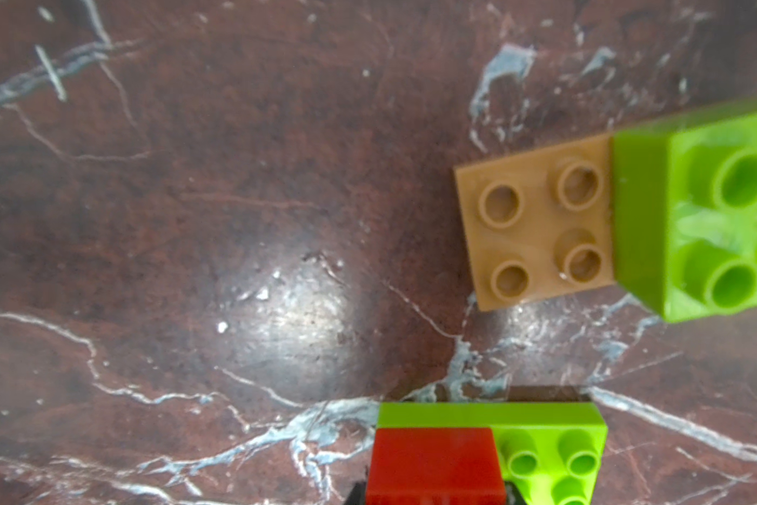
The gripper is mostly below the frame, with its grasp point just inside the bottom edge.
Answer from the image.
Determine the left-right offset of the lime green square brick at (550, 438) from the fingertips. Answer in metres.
right by 0.032 m

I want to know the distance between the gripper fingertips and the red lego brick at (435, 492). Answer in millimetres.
17 mm

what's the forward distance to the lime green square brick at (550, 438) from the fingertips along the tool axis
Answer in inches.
0.4 in

